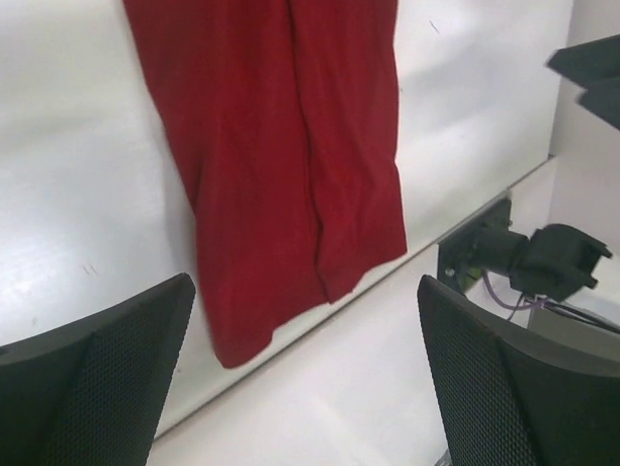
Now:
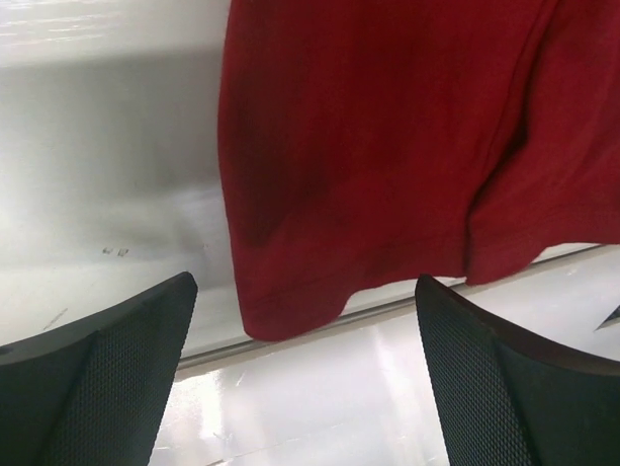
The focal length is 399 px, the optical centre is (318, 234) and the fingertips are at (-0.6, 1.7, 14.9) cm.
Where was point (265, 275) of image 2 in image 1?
[225, 324]
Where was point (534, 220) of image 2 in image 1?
[349, 259]
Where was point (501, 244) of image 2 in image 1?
[338, 277]
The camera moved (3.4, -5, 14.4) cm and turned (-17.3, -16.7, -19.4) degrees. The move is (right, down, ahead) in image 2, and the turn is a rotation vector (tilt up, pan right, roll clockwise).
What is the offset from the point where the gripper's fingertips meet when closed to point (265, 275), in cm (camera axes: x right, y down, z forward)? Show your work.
Same point in image 1: (225, 324)
Lens distortion: small
Without the rotation = (225, 324) rotated by (17.3, 16.7, 19.4) degrees = (339, 187)
Shift in y = 187 - 275 = -88 px
Pixels from centre = 187 - 234 = -47 px
Depth = (focal length * move down - pixels from centre * move ahead) / shift = (399 * (-5) - (-47) * 14.4) / (-88) = (-1995 - (-676.8)) / (-88) = -1318.2 / (-88) = 15.0 cm
Right of the camera = (x - centre x) * depth / focal length = (265 - 318) * 15.0 / 399 = -2.0 cm
Down from the camera = (y - centre y) * depth / focal length = (275 - 234) * 15.0 / 399 = 1.5 cm
Offset = (right, down, depth) - fingertips = (-2.0, 1.5, 15.0) - (-0.6, 1.7, 14.9) = (-1.4, -0.2, 0.1) cm
Between the fingers? yes
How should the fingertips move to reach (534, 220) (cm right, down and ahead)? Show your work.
Same point in image 1: (349, 259)
Lens distortion: small
Without the rotation = (349, 259) rotated by (17.3, 16.7, 19.4) degrees = (483, 167)
Shift in y = 167 - 220 = -53 px
Pixels from centre = 167 - 234 = -67 px
Depth = (focal length * move down - pixels from centre * move ahead) / shift = (399 * (-5) - (-67) * 14.4) / (-53) = (-1995 - (-964.8)) / (-53) = -1030.2 / (-53) = 19.4 cm
Right of the camera = (x - centre x) * depth / focal length = (534 - 318) * 19.4 / 399 = 10.5 cm
Down from the camera = (y - centre y) * depth / focal length = (220 - 234) * 19.4 / 399 = -0.7 cm
Offset = (right, down, depth) - fingertips = (10.5, -0.7, 19.4) - (-0.6, 1.7, 14.9) = (11.1, -2.4, 4.5) cm
Between the fingers? no
